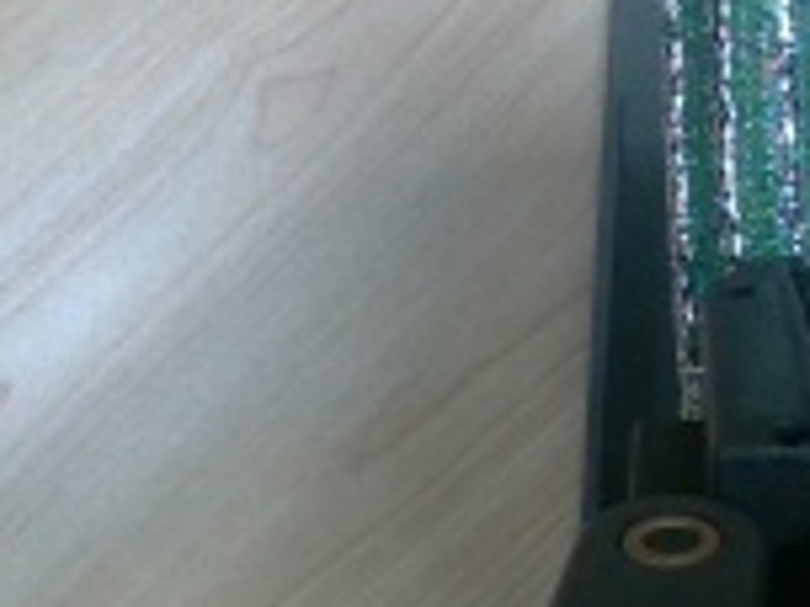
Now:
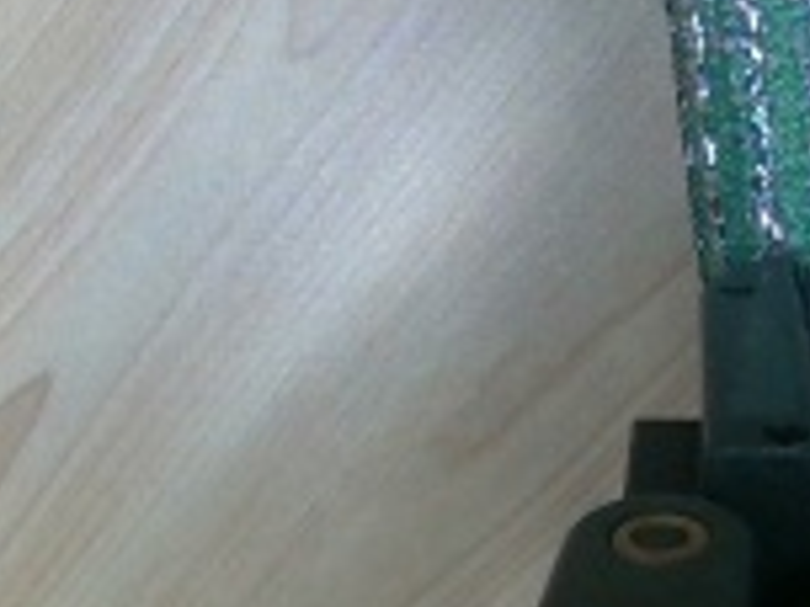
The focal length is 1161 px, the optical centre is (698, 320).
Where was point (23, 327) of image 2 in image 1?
out of view
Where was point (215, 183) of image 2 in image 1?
[180, 239]
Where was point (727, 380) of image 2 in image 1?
on the gripper
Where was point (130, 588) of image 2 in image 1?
[56, 567]
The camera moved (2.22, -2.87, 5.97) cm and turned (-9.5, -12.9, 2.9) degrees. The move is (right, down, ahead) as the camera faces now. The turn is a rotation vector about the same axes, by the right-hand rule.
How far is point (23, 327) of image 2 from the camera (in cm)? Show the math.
In image 1: out of view, so can't triangulate
Estimated depth ≈ 17.5 cm
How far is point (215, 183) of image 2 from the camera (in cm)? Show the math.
In image 1: (180, 239)
Lens distortion: small
With the camera's turn undone = (180, 239) rotated by (9.5, 12.9, -2.9) degrees = (454, 73)
Parallax in x = 454 - 215 = 239 px
Pixels from centre = 454 - 698 = -244 px
Depth = (focal length · move right - pixels from centre · move ahead) / parallax = (1161 · 2.22 - (-244) · 5.97) / 239 = (2577.42 - (-1456.68)) / 239 = 4034.1 / 239 = 16.9 cm
